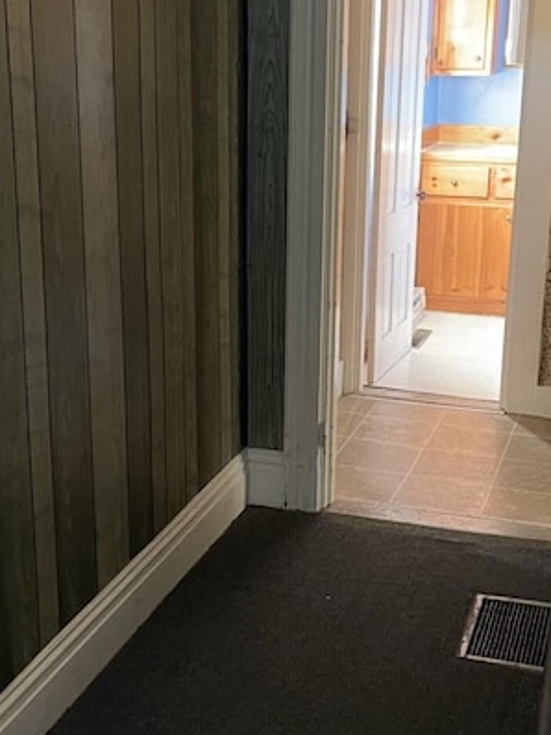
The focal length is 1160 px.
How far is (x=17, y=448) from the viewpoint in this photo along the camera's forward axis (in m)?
2.37

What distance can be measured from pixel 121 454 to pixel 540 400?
2460 millimetres

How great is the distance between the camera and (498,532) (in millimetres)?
3687

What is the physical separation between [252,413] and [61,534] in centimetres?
126

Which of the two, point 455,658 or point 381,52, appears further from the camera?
point 381,52

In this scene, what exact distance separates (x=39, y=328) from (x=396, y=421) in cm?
258

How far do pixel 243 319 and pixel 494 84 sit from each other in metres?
3.64

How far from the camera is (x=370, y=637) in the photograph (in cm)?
298

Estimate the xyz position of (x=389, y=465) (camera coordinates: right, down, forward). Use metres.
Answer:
(0.42, 0.36, 4.26)

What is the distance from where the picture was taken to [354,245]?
484 cm

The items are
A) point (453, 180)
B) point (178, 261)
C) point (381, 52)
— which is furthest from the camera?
point (453, 180)

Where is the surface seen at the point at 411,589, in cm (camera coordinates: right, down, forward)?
(38, 62, 326)

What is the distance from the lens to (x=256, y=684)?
2.76 meters

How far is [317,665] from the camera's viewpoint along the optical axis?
285cm

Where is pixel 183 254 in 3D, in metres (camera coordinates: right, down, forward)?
(-0.25, -0.31, 3.16)

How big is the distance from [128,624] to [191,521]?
1.52 feet

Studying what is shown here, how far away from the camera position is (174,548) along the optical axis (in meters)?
3.23

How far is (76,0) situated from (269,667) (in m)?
1.61

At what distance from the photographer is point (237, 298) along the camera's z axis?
3611mm

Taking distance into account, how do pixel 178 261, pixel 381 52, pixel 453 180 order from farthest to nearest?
pixel 453 180 → pixel 381 52 → pixel 178 261

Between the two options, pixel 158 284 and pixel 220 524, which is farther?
pixel 220 524

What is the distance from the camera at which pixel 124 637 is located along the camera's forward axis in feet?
9.66

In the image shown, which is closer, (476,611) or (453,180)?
(476,611)
